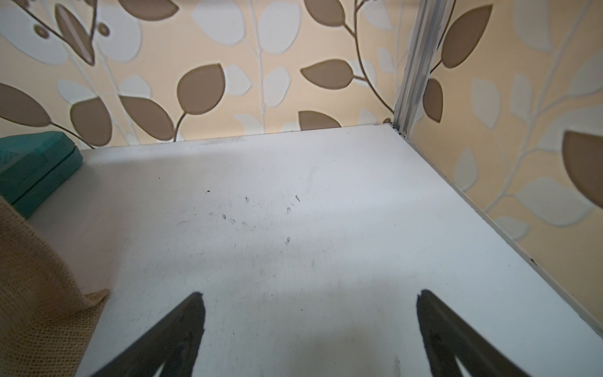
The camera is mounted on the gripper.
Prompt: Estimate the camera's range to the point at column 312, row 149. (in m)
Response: 0.393 metres

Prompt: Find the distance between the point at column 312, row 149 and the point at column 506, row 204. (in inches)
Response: 11.9 inches

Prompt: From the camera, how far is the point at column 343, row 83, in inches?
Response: 17.1 inches

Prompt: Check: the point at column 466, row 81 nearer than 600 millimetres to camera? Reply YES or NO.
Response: YES

